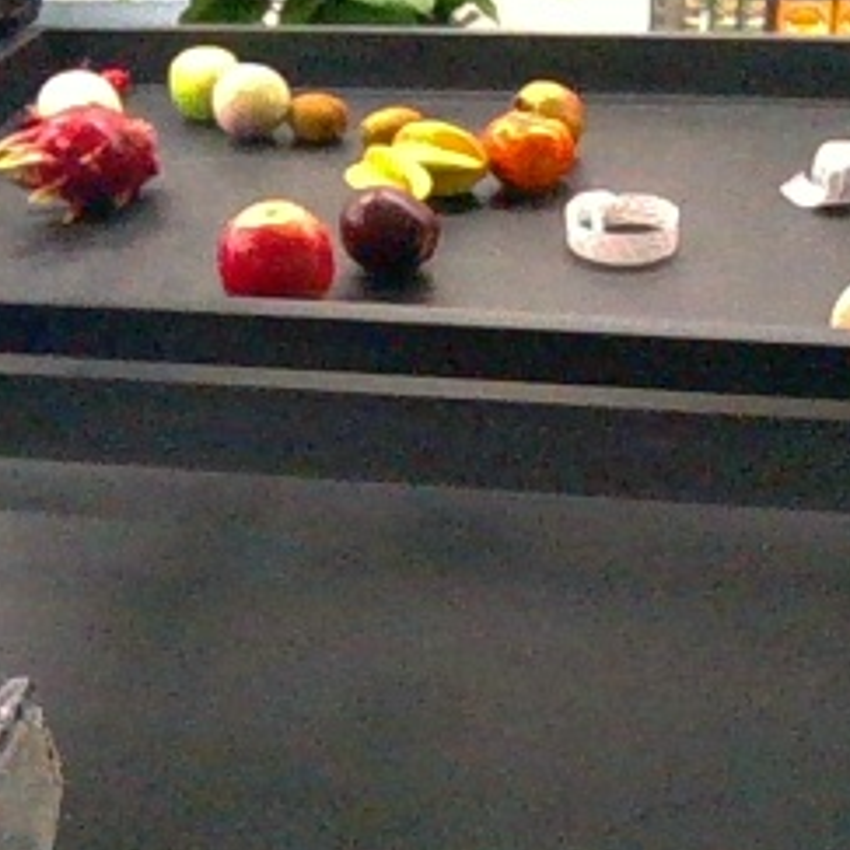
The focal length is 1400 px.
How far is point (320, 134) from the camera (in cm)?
143.7
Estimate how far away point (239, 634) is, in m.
0.77
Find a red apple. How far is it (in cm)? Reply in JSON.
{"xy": [278, 253], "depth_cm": 109.8}
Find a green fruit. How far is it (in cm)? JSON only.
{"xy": [201, 68], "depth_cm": 150.0}
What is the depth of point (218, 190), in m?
1.33
